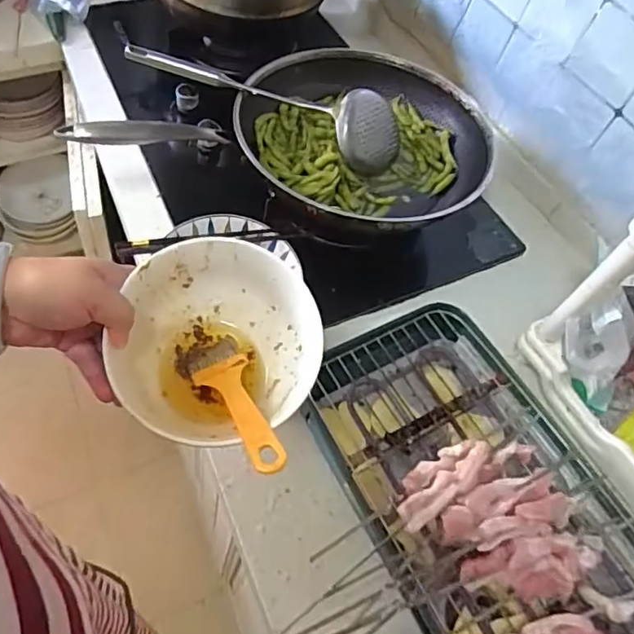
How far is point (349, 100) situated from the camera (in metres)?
0.707

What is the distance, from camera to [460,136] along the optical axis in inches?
30.71

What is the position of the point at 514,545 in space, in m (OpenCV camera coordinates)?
(0.161, 0.184, 0.540)

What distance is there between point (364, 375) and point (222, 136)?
0.326 meters

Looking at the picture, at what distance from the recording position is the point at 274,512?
596 mm

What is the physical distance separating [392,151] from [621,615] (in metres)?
0.537

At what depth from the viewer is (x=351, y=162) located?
28.39 inches

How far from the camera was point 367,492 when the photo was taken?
558 millimetres

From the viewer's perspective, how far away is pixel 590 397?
2.256 feet

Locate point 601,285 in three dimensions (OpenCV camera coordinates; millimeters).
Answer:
(272, -39, 583)

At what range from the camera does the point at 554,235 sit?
0.852 meters

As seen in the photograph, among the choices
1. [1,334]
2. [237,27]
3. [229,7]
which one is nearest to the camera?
[1,334]

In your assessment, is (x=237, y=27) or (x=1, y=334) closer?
(x=1, y=334)

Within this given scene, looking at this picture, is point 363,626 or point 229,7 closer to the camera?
point 363,626

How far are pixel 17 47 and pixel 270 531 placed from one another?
0.917 m

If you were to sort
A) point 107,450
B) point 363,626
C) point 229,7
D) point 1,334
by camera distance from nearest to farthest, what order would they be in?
point 1,334, point 363,626, point 229,7, point 107,450

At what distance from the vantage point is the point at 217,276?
46.3 centimetres

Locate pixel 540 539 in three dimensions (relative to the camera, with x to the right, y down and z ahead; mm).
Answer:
(187, 181, 550)

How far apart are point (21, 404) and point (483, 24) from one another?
1.229 metres

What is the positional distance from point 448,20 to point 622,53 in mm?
311

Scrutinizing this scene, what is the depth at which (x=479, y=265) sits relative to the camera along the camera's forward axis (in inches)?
31.57

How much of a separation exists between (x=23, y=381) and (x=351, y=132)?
1.003 m
